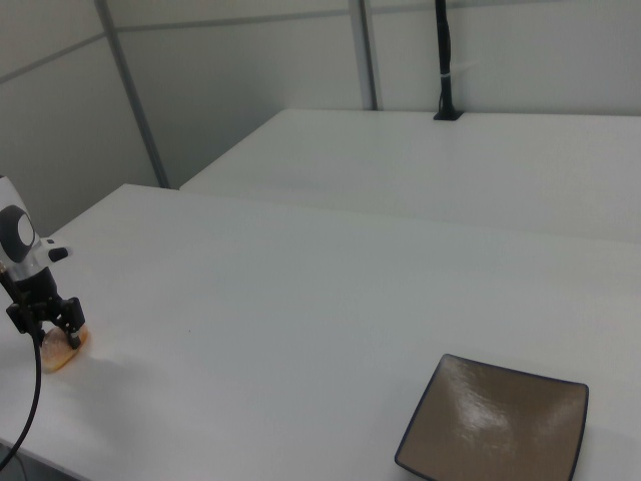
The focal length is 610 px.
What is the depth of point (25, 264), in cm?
106.0
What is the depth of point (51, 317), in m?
1.13
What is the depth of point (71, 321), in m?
1.13
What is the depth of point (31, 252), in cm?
106.5
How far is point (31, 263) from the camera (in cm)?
106.7
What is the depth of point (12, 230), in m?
0.96
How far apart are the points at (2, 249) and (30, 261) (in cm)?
12.4
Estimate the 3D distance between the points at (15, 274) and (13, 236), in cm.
12.9
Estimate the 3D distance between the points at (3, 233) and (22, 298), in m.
0.19
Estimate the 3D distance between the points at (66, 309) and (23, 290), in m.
0.08
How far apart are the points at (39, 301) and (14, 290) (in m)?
0.05
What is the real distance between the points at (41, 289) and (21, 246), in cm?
15.0
